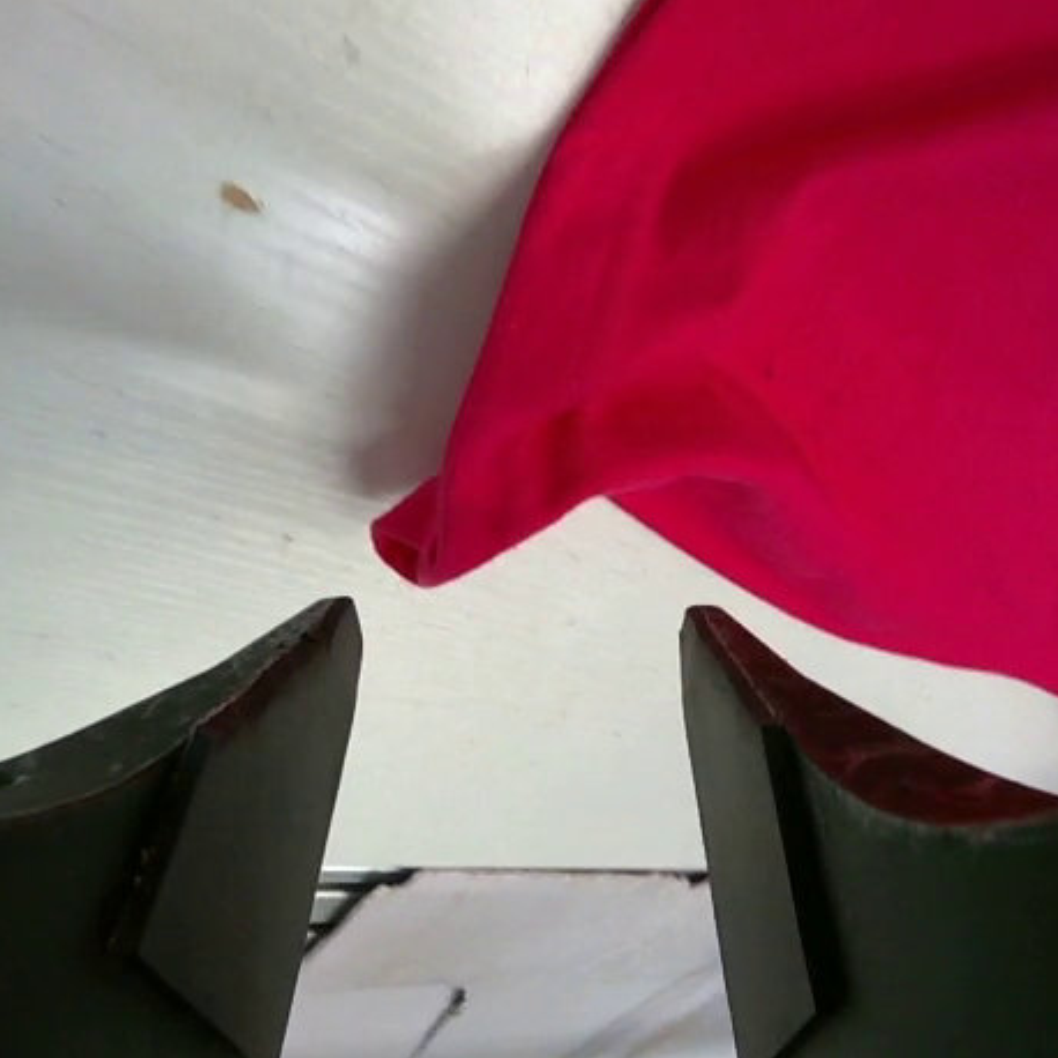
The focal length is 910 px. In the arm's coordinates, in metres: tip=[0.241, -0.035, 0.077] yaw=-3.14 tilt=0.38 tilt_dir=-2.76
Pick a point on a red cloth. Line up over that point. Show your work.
Red cloth: at (902, 294)
Where the gripper would land: (424, 411)
Gap right in the picture ~ 0.115 m
Gap up in the picture ~ 0.008 m
Picture right, in the arm's axes = (cos(yaw), sin(yaw)) = (cos(-3.14), sin(-3.14)) = (-1.000, -0.002)
Picture up, in the arm's axes = (-sin(yaw), cos(yaw)) = (0.002, -1.000)
Move = gap right * picture right + gap up * picture up = 0.115 * (-1.000, -0.002) + 0.008 * (0.002, -1.000) = (-0.115, -0.008) m
Goal = tip + move = (0.241, -0.035) + (-0.115, -0.008) = (0.126, -0.043) m
Distance to move = sqrt((-0.115)**2 + (-0.008)**2) = 0.115 m
Lined up before the move (within 0.02 m)? 0.115 >= 0.02, so no
